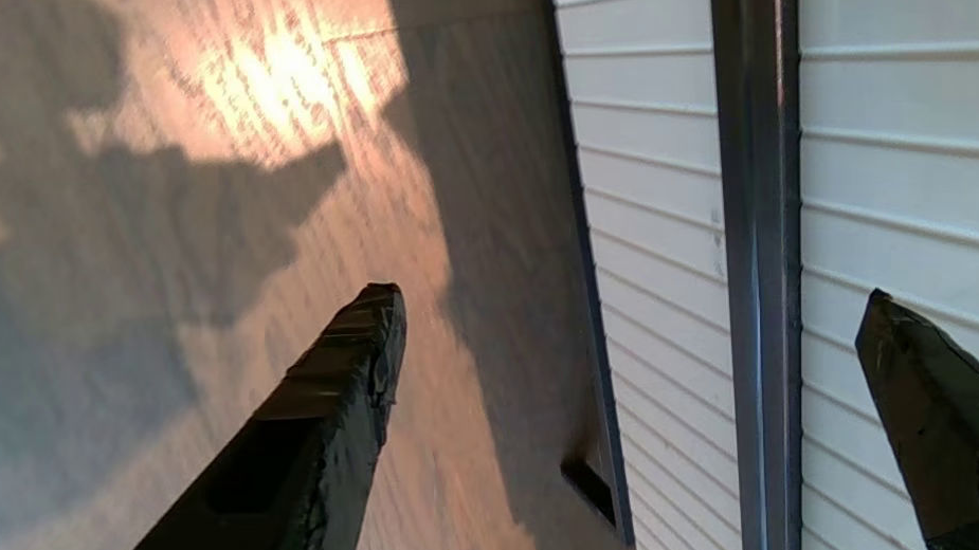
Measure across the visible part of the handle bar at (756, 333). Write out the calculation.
Physical size ≈ 2.2 cm
Edges: (731, 334), (800, 332)
Apparent size = √((800 - 731)² + (334 - 332)²) = 69 px
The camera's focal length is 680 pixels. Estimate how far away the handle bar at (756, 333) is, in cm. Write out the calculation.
Distance = focal length × physical size / apparent size = 680 × 2.2 / 69 = 21.7 cm
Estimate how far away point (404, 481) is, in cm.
48.8
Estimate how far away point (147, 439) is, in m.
0.40
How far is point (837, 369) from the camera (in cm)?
21.3
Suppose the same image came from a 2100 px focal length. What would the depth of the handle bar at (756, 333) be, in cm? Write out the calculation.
Distance = focal length × physical size / apparent size = 2100 × 2.2 / 69 = 67.0 cm
